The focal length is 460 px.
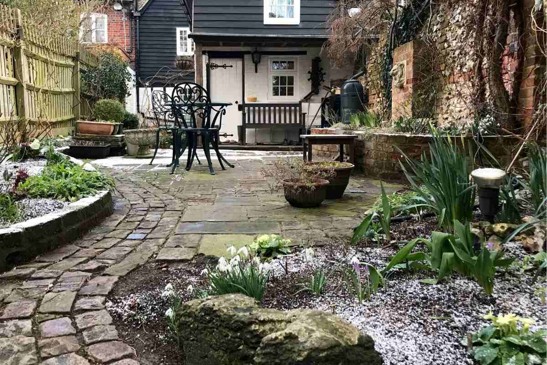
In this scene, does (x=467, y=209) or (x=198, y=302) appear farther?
(x=467, y=209)

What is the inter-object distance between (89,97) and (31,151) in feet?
17.2

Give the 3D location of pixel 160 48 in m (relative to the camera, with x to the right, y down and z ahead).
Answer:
(-4.28, -5.07, 17.33)

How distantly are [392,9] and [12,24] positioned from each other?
6315 mm

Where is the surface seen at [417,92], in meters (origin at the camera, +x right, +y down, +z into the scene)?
(2.15, -1.34, 6.85)

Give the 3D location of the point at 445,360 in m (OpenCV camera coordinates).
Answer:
(0.56, 0.58, 1.49)

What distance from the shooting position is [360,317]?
177cm

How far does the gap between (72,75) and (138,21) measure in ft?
27.4

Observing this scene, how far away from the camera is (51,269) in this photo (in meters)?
2.61

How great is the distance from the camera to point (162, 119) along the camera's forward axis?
14.2 metres

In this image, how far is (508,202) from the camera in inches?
99.1

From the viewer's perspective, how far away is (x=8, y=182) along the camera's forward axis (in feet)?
13.2

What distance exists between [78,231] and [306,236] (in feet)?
5.27

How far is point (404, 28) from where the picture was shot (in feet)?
25.6

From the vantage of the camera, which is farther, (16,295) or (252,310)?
(16,295)

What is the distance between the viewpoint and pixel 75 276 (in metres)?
2.50

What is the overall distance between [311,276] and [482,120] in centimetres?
402

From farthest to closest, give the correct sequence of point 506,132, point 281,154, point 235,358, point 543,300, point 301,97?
point 301,97
point 281,154
point 506,132
point 543,300
point 235,358

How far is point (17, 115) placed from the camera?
6.81 m

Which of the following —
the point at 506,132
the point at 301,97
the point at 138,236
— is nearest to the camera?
the point at 138,236

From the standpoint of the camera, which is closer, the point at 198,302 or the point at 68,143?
the point at 198,302

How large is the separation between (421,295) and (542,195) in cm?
106

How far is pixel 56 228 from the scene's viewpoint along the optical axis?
297 centimetres
